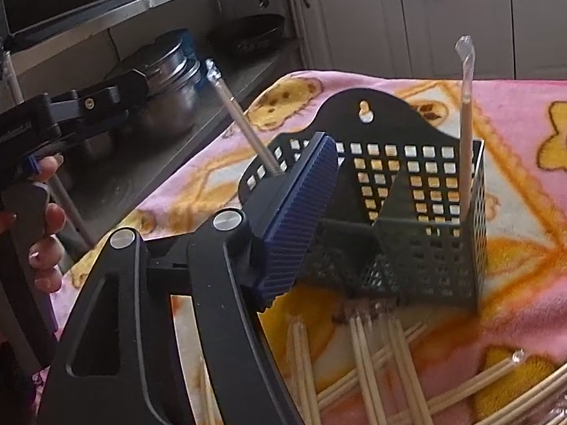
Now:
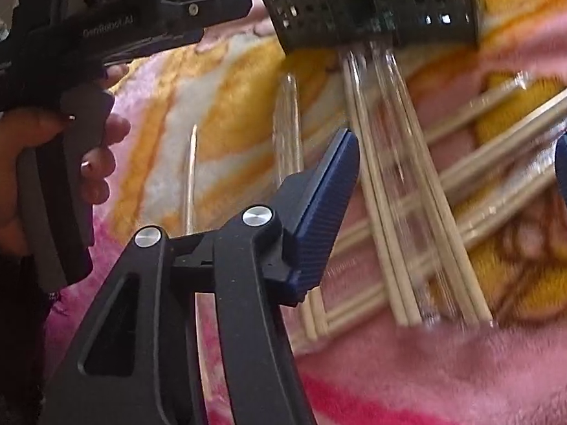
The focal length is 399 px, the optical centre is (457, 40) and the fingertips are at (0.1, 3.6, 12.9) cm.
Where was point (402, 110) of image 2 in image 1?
[407, 379]
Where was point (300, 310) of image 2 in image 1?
out of view
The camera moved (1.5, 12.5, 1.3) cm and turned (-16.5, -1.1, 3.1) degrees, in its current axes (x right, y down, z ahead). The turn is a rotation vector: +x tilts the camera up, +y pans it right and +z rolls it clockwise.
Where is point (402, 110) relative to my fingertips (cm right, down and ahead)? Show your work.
In image 1: (407, 379)
Lens distortion: too large to triangulate
Depth: about 23.5 cm
Right of the camera = (x - centre x) * depth / focal length = (402 - 457) * 23.5 / 399 = -3.2 cm
Down from the camera = (y - centre y) * depth / focal length = (110 - 40) * 23.5 / 399 = 4.1 cm
From the fingertips = (right, down, depth) - fingertips = (-3.2, 4.1, 23.5) - (0.1, 3.6, 12.9) = (-3.3, 0.5, 10.6) cm
Would closing now pinch that exact spot? no
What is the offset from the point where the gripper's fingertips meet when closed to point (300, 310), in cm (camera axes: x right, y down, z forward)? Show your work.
In image 1: out of view, so can't triangulate
Depth: about 13.9 cm
Right of the camera: about -7.1 cm
Down from the camera: about 12.3 cm
From the fingertips = (right, down, depth) - fingertips = (-7.1, 12.3, 13.9) - (0.1, 3.6, 12.9) = (-7.2, 8.7, 1.0) cm
Would closing now pinch that exact spot? no
